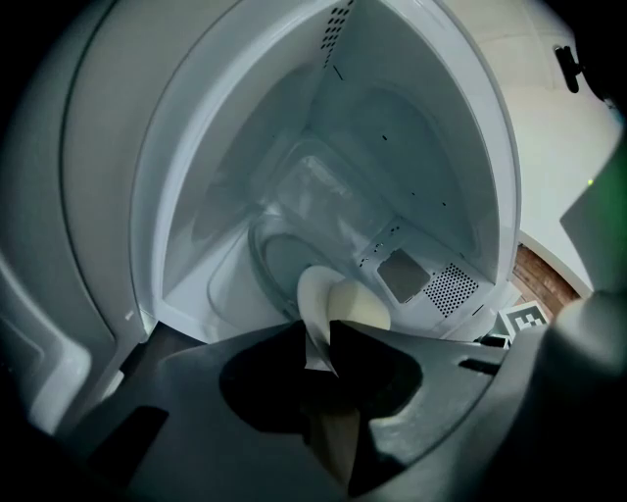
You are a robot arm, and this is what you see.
What's the depth to the spot at 223,280? 11.1 centimeters
What's the depth to the spot at 289,258? 20.5 centimeters
What's the depth to the spot at 332,248? 35.5 centimeters
What's the depth to the spot at 188,331? 7.6 centimeters
What's the depth to the spot at 195,248? 9.3 centimeters
What's the depth to the spot at 390,251? 30.2 centimeters
How far does the camera sit from the spot at 258,301? 12.1 centimeters
